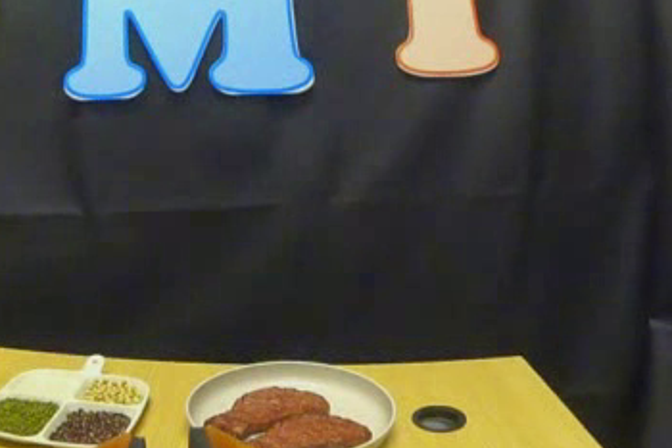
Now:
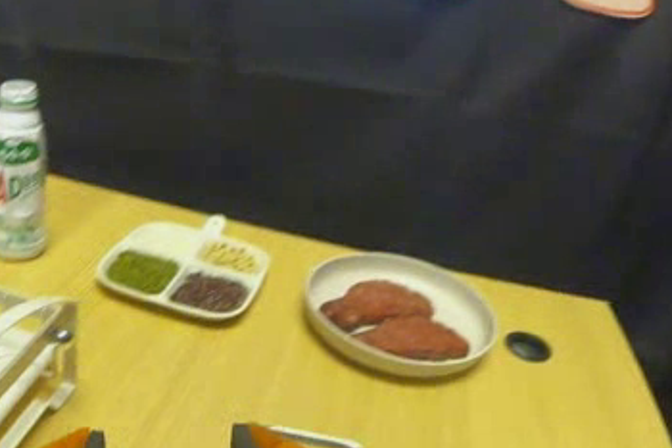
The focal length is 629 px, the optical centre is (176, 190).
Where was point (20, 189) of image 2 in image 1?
out of view
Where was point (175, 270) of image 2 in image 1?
[54, 410]
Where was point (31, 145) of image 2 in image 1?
out of view
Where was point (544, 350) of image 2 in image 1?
[457, 418]
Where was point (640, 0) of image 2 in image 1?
[484, 54]
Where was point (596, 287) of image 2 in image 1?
[507, 344]
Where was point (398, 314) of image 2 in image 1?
[288, 416]
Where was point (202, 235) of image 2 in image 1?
[81, 375]
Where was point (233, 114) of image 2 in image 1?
[100, 250]
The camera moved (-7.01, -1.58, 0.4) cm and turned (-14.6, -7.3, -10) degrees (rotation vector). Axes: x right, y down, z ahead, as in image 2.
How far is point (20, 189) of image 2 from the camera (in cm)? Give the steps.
Same point in image 1: out of view, so can't triangulate
Estimated depth: about 59.8 cm
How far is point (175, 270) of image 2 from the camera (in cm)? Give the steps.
Same point in image 1: (54, 410)
Lens distortion: too large to triangulate
Estimated depth: about 63.1 cm
